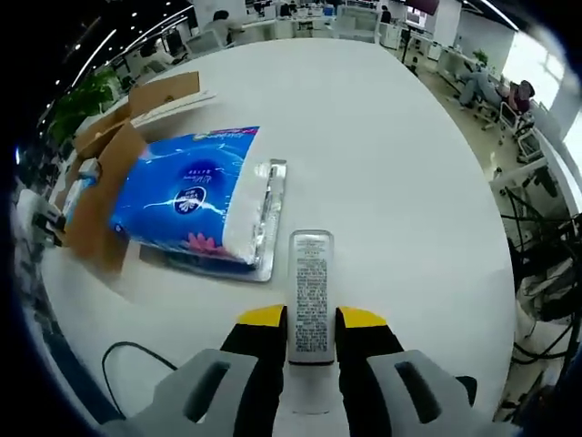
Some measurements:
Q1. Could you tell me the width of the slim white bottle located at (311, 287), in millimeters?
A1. Around 26 mm across.

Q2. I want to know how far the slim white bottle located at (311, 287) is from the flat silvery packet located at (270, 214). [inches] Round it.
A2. ~3 in

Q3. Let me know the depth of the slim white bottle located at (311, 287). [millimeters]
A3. I'd estimate 108 mm.

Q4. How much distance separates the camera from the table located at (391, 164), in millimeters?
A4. Depth: 184 mm.

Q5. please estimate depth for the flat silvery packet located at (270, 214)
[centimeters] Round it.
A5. That's 16 cm.

